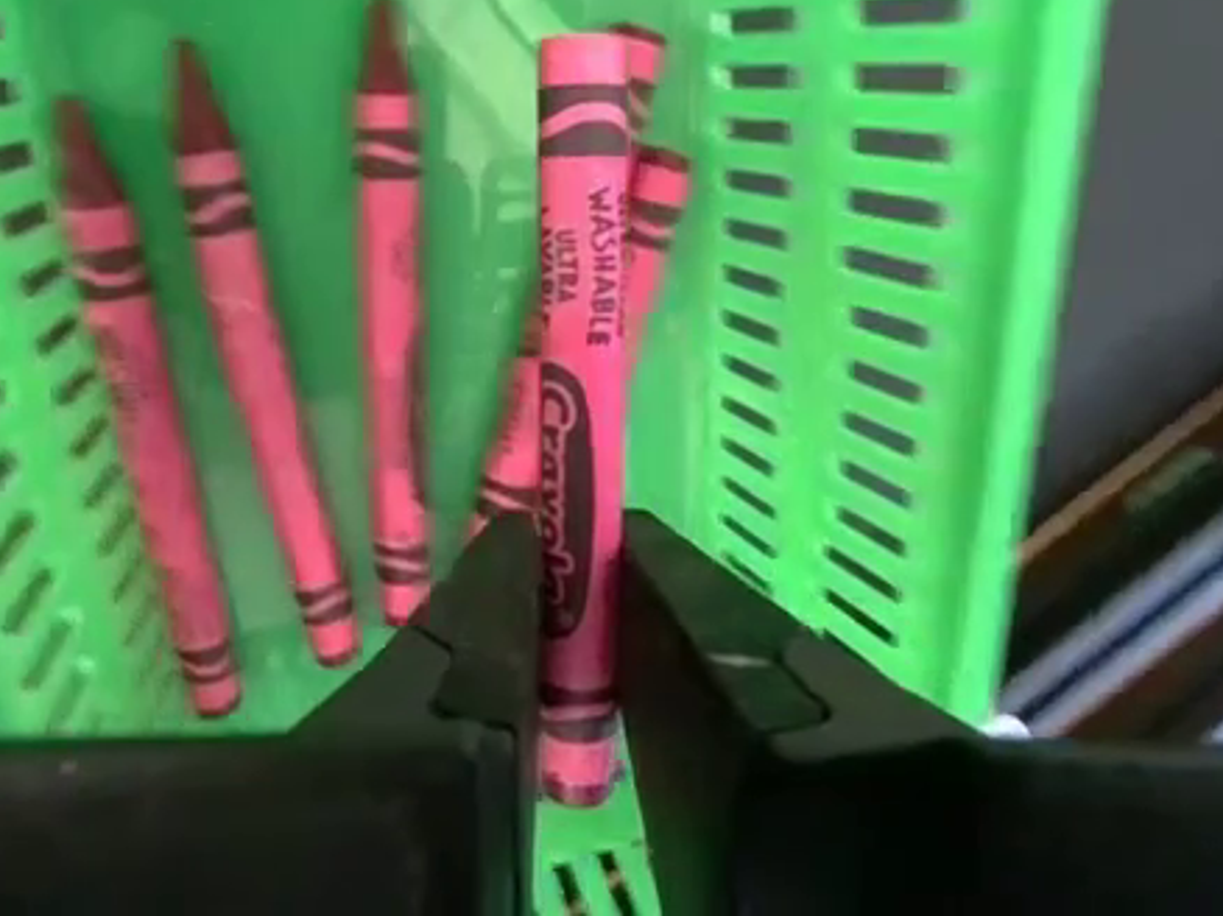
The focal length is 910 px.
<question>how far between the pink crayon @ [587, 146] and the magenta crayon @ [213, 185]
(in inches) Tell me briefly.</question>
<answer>The distance from the pink crayon @ [587, 146] to the magenta crayon @ [213, 185] is 2.1 inches.</answer>
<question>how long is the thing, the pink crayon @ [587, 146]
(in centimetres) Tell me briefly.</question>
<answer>In the real world, the longest dimension of the pink crayon @ [587, 146] is about 8.0 centimetres.</answer>
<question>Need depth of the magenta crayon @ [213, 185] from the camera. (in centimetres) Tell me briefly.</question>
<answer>Along the camera's viewing axis, the magenta crayon @ [213, 185] is 11.6 centimetres out.</answer>
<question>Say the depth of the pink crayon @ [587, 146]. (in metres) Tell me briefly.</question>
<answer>The camera sees the pink crayon @ [587, 146] at a depth of 0.089 metres.</answer>
